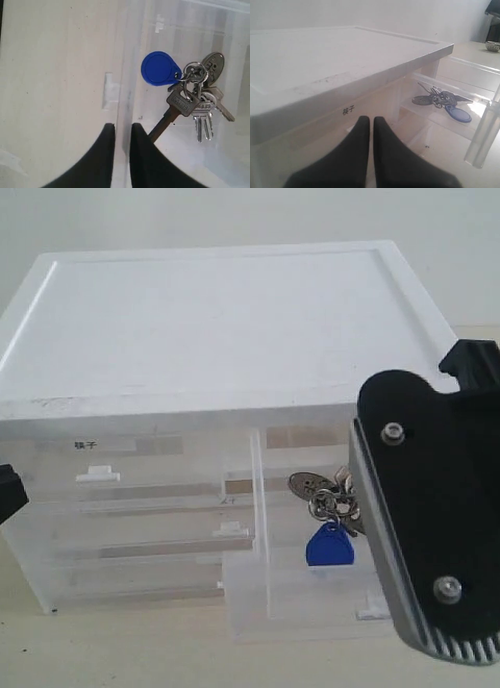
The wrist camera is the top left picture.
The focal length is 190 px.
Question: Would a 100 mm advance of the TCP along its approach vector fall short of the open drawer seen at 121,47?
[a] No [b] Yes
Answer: b

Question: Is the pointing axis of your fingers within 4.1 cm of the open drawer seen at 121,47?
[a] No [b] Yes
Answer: b

